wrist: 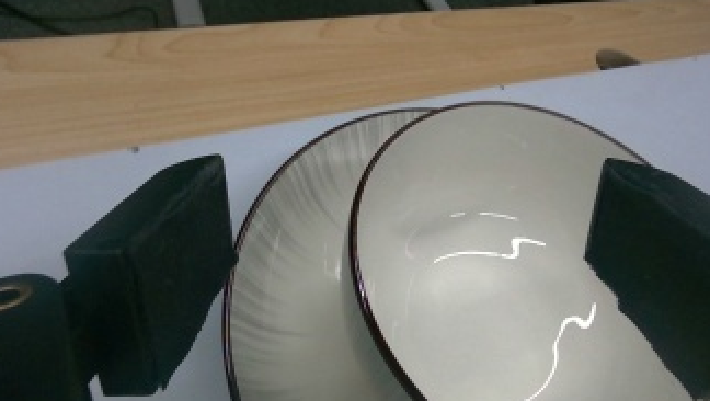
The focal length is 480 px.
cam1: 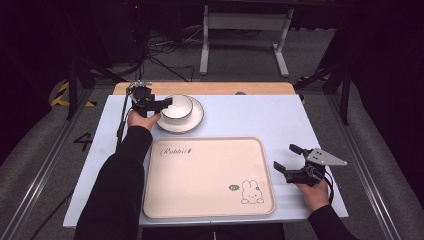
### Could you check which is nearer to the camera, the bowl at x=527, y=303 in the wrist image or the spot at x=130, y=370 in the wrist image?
the spot at x=130, y=370 in the wrist image

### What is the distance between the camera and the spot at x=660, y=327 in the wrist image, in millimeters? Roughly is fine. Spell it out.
eighty-two millimetres

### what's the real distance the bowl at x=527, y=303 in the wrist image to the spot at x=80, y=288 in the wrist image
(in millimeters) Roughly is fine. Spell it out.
one hundred sixty-five millimetres

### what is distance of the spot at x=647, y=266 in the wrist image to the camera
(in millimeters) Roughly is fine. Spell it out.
eighty-five millimetres

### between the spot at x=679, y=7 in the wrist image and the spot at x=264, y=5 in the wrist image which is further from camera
the spot at x=264, y=5 in the wrist image

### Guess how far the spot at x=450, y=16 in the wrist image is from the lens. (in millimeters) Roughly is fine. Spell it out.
three hundred fifty-one millimetres

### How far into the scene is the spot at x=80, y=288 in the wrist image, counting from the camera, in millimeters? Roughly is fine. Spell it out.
sixty-seven millimetres

